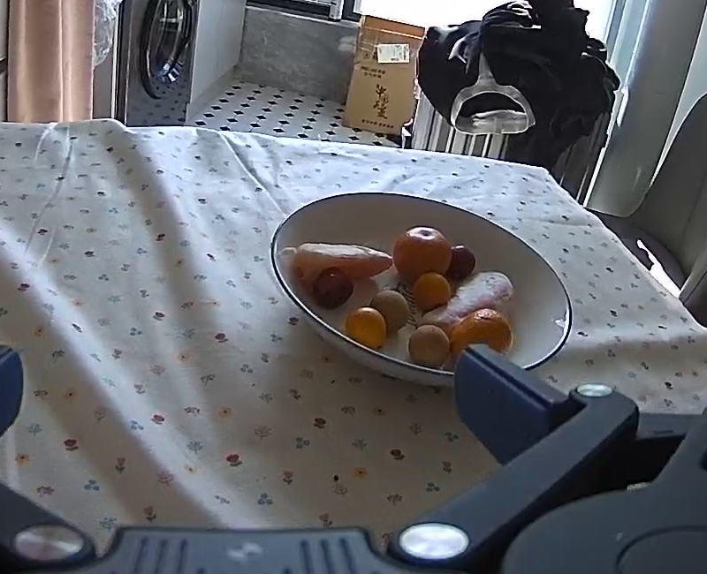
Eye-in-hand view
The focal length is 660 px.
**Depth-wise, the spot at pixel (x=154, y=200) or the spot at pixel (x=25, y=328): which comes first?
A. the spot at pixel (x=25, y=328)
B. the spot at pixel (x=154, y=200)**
A.

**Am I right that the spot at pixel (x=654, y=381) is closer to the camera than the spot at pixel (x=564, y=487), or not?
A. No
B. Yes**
A.

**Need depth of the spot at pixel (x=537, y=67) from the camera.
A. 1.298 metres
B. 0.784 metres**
A.

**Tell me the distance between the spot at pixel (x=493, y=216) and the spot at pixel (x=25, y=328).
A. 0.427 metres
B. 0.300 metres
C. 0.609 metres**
A.

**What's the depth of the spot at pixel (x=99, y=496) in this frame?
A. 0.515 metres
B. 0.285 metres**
B.

